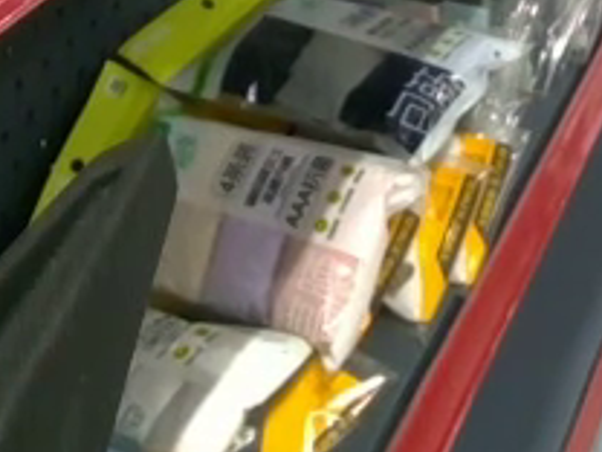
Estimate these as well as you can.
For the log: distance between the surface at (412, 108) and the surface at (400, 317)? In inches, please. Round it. The distance is about 5 in.
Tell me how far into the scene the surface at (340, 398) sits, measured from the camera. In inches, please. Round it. About 22 in.
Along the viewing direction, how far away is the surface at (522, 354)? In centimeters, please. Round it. I'd estimate 99 cm.
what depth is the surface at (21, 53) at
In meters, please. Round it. 0.65 m.
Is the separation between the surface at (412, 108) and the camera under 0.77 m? yep
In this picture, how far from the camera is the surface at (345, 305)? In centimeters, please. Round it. Maybe 55 cm.
